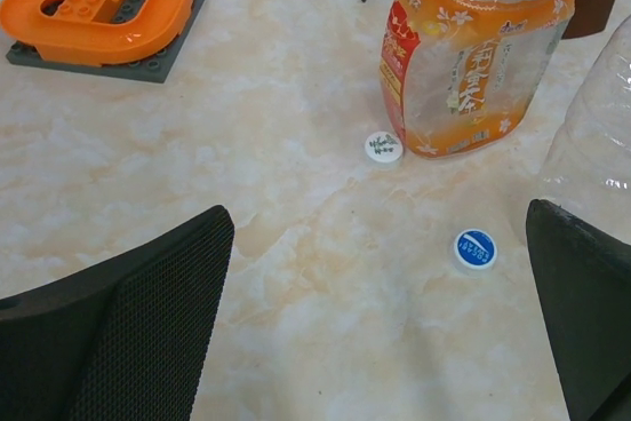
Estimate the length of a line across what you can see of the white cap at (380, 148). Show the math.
Actual size ≈ 2.8 cm
Opposite edges: (365, 148), (402, 148)
Size in the image = 402 − 365 = 37 px
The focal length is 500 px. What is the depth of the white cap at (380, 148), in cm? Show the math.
Distance from the camera = focal length × actual size ÷ size in the image = 500 × 2.8 ÷ 37 = 37.8 cm
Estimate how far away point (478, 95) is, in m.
0.35
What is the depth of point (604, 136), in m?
0.25
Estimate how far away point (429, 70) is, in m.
0.30
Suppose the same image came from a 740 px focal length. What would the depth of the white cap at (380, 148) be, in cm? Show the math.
Distance from the camera = focal length × actual size ÷ size in the image = 740 × 2.8 ÷ 37 = 56.0 cm
